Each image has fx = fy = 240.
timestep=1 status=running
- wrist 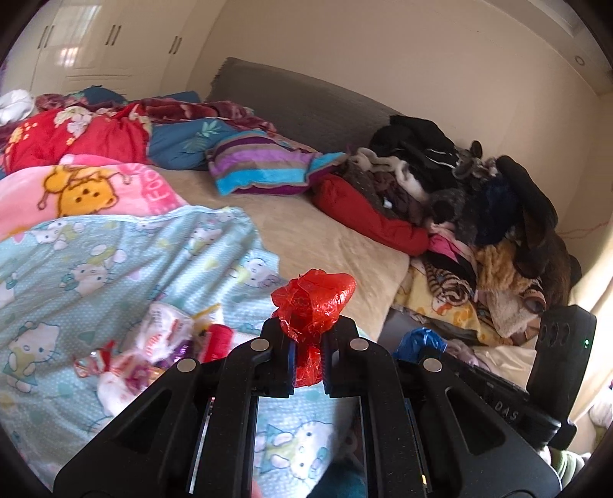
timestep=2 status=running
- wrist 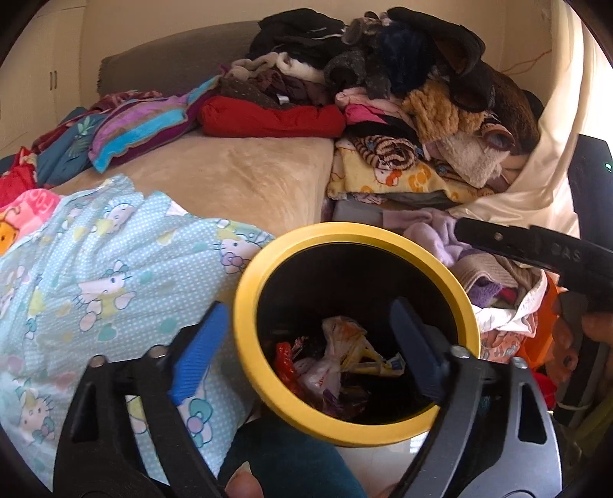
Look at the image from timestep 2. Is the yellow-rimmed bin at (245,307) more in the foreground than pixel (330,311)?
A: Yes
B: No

A

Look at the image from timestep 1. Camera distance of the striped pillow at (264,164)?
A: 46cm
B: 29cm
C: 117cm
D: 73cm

D

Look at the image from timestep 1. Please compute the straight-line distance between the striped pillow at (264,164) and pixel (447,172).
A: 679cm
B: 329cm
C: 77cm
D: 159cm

C

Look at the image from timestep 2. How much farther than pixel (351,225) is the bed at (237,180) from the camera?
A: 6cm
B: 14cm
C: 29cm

B

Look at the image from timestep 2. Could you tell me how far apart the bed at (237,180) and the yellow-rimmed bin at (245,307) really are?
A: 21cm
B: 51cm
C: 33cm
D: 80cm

C

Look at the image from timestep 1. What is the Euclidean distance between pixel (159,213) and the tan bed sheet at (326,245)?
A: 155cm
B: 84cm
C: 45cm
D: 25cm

C

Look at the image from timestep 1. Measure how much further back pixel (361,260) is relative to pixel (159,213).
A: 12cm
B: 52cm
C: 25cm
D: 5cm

C

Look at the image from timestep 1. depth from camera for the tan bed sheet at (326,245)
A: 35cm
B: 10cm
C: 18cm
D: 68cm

D

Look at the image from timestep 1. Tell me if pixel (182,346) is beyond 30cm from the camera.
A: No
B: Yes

A

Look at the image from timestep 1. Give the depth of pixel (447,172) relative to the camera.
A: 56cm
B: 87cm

B

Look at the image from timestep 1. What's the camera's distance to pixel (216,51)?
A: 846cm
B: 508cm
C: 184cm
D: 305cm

C

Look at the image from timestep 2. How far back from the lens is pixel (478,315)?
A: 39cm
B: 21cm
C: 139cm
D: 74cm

A

